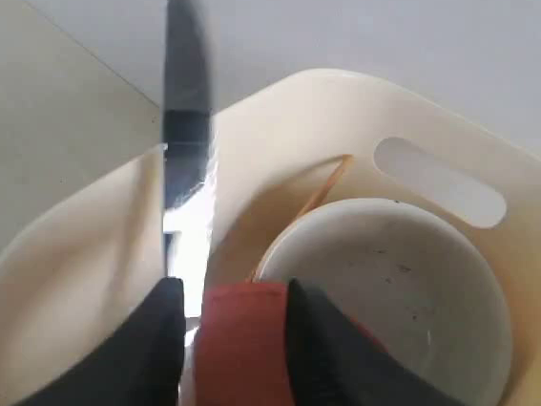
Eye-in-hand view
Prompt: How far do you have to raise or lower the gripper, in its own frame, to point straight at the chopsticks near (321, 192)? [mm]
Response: 36 mm down

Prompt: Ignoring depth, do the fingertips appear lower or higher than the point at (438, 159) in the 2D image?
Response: Lower

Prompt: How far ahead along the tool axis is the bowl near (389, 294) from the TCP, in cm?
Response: 13.4 cm

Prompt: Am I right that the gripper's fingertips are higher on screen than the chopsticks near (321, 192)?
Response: No

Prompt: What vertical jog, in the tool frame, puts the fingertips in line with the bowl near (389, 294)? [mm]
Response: 85 mm down

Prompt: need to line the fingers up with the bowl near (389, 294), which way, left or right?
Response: Right

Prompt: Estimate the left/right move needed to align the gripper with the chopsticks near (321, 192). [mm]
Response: 55 mm right

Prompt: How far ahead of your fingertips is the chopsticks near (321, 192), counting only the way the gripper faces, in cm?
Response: 17.4 cm

